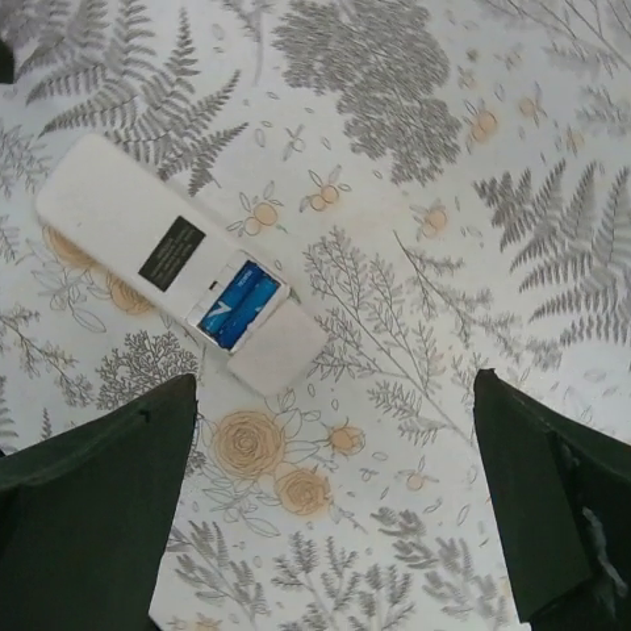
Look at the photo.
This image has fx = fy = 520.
- Check whether the black label at (183, 237) sits less than 240 mm away from the jaw tips. Yes or no?
- yes
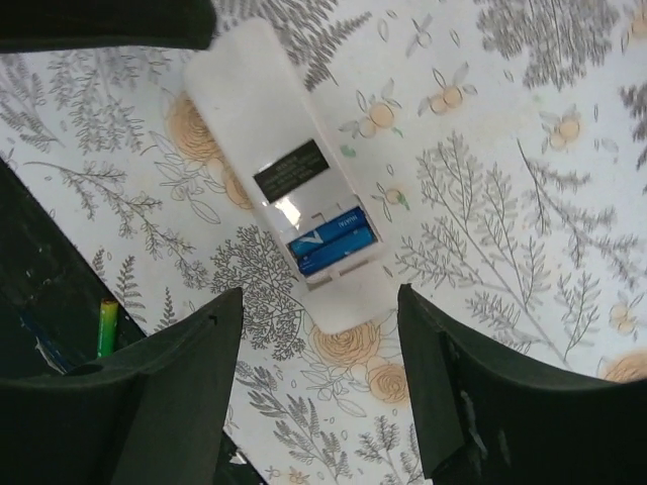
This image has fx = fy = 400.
- Check whether the black label at (304, 164) sits less than 50 mm away from the jaw tips. Yes or no?
- no
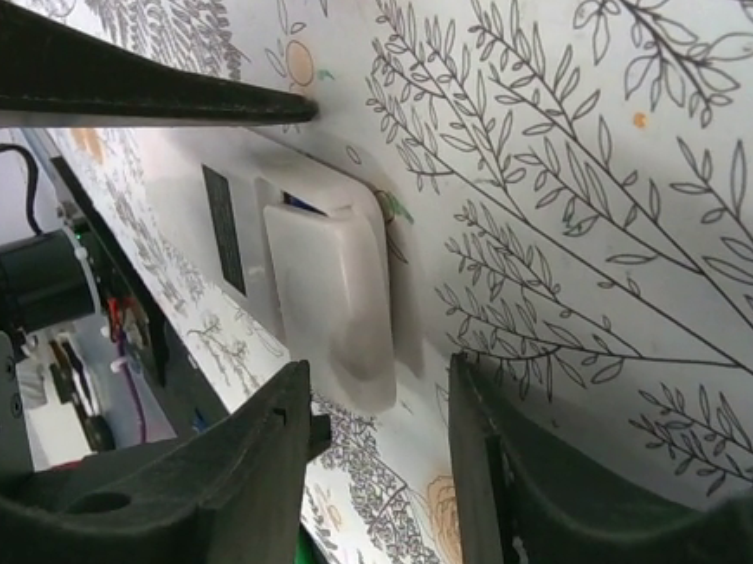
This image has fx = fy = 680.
- Check whether the black label at (218, 192) sits less than 50 mm away from the jaw tips. Yes or no?
- no
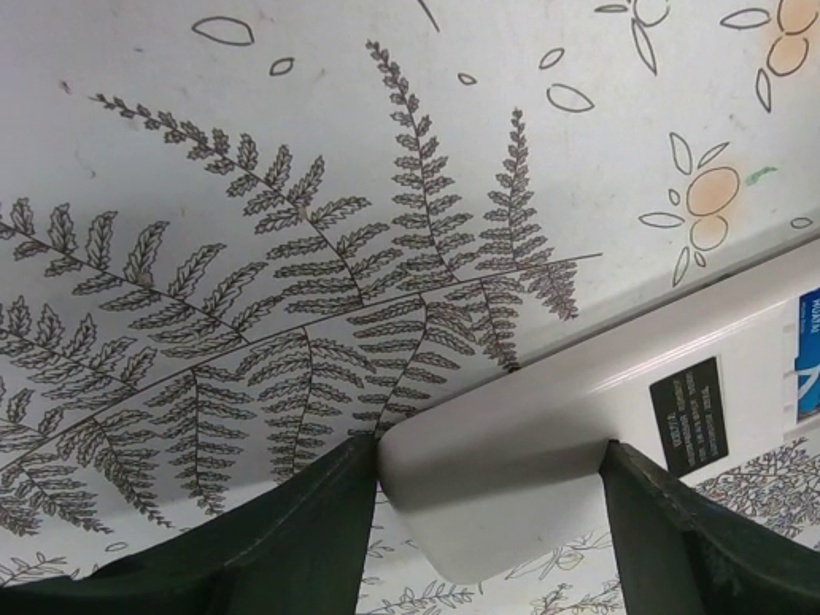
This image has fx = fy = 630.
- Check whether the black label at (687, 398) sits less than 80 mm away from the jaw tips. Yes or no?
- yes
